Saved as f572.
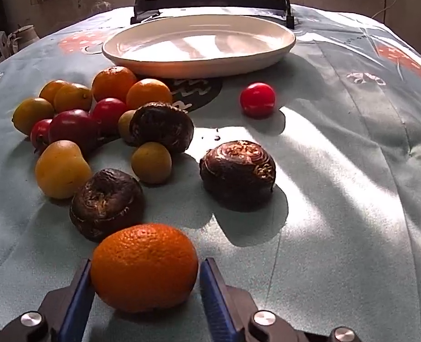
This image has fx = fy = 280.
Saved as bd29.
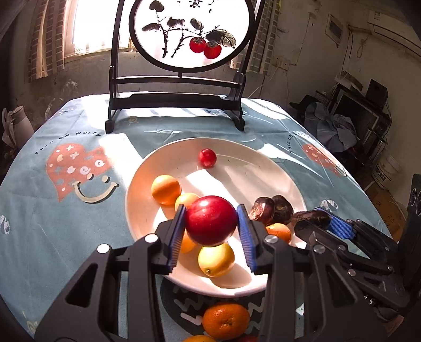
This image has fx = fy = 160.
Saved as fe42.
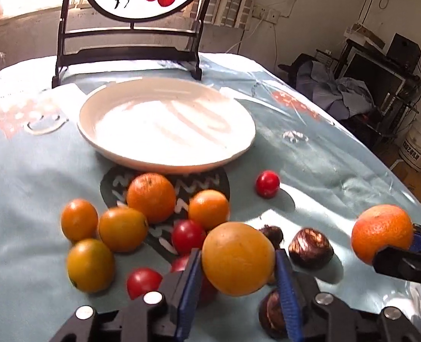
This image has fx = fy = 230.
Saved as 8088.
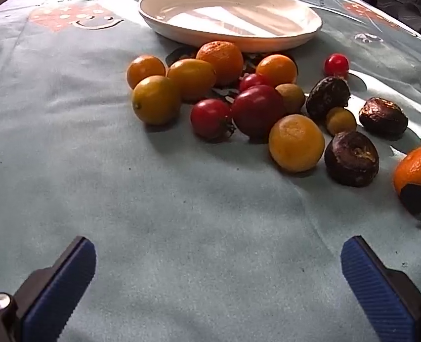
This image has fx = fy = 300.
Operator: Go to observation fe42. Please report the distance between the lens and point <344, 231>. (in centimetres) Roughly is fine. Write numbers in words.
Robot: twenty-five centimetres
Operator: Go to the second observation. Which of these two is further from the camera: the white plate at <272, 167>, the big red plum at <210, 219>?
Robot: the white plate
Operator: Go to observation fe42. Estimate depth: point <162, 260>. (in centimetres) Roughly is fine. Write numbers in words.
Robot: nineteen centimetres
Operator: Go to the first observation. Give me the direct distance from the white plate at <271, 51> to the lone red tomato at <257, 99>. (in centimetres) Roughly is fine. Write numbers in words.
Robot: eight centimetres
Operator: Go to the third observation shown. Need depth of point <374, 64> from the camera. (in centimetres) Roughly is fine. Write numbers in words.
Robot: one hundred sixteen centimetres
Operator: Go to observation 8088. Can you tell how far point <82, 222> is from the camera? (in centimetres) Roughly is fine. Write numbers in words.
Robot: seventeen centimetres
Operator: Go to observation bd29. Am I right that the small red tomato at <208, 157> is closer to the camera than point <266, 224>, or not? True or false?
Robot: false
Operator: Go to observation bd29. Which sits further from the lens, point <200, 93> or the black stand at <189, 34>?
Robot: point <200, 93>
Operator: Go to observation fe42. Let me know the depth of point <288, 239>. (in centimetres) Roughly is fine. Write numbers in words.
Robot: twenty-three centimetres
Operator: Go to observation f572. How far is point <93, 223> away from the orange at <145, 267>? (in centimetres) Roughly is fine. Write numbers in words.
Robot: six centimetres
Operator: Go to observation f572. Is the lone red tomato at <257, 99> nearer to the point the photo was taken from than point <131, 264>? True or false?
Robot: false
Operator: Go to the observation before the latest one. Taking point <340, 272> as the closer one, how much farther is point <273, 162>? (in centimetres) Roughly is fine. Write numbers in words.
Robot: thirteen centimetres
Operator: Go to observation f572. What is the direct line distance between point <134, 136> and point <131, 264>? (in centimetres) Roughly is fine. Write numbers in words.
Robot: eleven centimetres
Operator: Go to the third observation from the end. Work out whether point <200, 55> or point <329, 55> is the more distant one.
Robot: point <329, 55>
